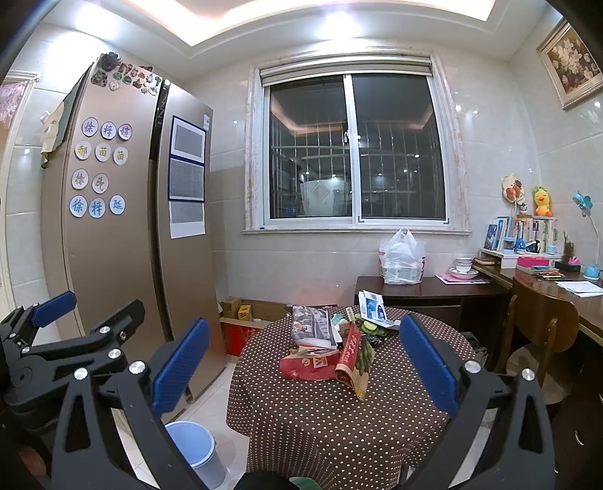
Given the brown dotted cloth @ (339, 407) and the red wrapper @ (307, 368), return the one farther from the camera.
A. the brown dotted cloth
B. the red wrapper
B

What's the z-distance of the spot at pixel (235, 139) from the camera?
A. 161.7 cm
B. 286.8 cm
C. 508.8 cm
A

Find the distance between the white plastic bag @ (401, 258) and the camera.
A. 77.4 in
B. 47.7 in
B

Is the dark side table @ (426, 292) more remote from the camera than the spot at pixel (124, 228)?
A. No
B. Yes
B

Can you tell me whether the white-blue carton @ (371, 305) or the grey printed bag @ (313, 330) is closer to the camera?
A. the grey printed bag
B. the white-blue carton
A

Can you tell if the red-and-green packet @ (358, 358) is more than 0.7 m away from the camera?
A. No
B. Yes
A

